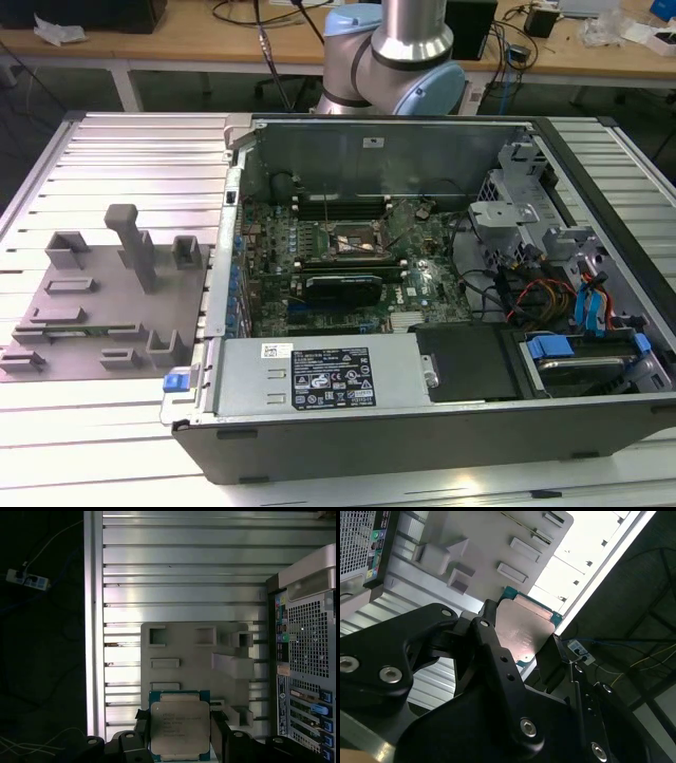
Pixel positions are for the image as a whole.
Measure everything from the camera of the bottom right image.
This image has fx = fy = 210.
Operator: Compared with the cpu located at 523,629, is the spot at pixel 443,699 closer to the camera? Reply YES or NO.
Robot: NO
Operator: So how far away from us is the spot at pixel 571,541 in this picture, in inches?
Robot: About 14.2 in.
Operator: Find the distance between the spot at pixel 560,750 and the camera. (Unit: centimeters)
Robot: The depth is 6.7 cm.
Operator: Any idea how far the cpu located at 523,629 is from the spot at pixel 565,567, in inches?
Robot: The distance is about 11.3 in.
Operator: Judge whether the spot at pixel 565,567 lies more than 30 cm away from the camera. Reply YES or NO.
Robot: YES
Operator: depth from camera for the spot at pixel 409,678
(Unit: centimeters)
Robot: About 6.2 cm.
